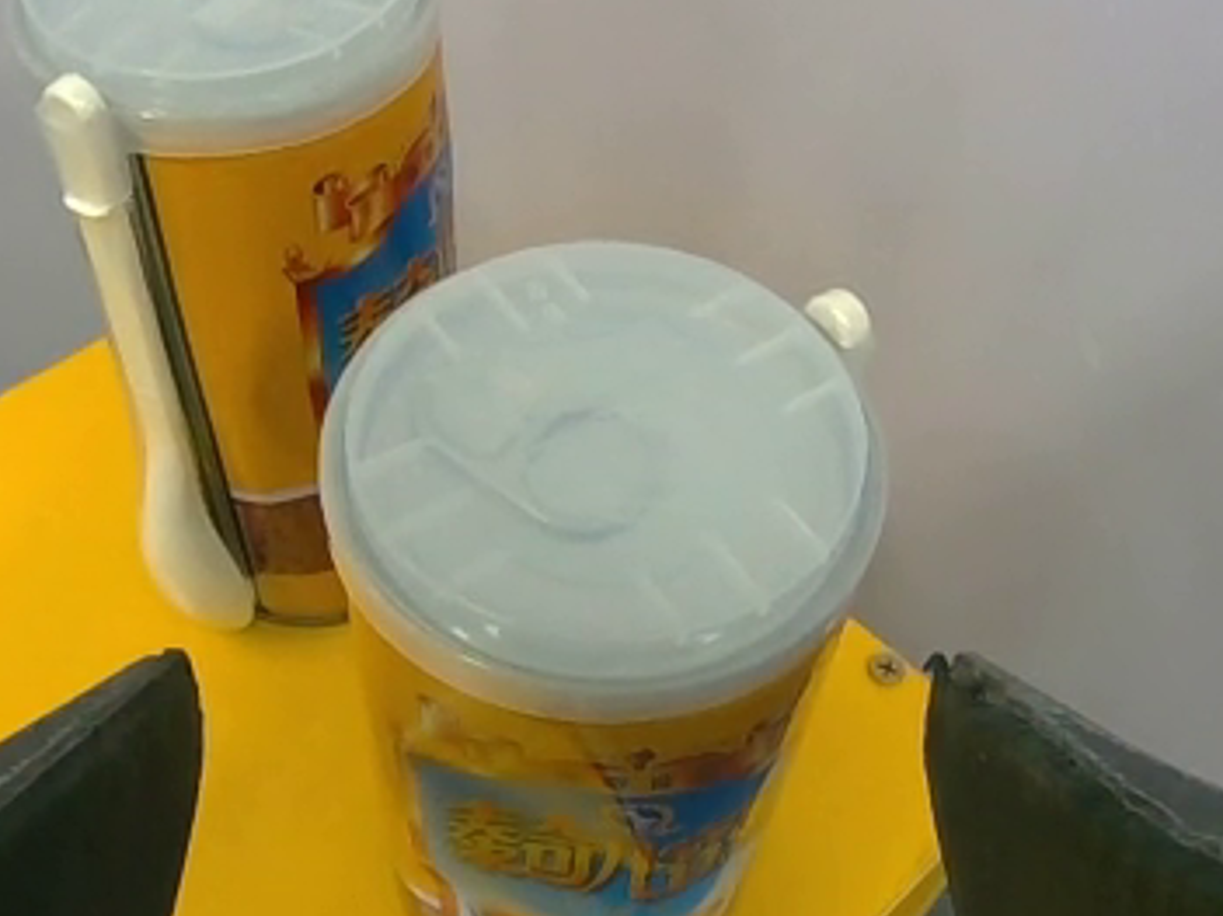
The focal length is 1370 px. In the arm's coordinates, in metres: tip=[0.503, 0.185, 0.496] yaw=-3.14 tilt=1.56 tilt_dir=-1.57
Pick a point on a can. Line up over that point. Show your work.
Can: at (601, 464)
Spot straight below the gripper: (558, 693)
Error right in the image ≈ 0.004 m
Error up in the image ≈ 0.024 m
Image right, in the arm's axes = (cos(yaw), sin(yaw)) = (cos(-3.14), sin(-3.14)) = (-1.000, -0.002)
Image up, in the arm's axes = (-sin(yaw), cos(yaw)) = (0.002, -1.000)
Move = error right * image right + error up * image up = 0.004 * (-1.000, -0.002) + 0.024 * (0.002, -1.000) = (-0.004, -0.024) m
Goal = tip + move = (0.503, 0.185) + (-0.004, -0.024) = (0.499, 0.161) m
Length of the move = sqrt((-0.004)^2 + (-0.024)^2) = 0.024 m
Lined up before the move (within 0.02 m)? 0.024 >= 0.02, so no
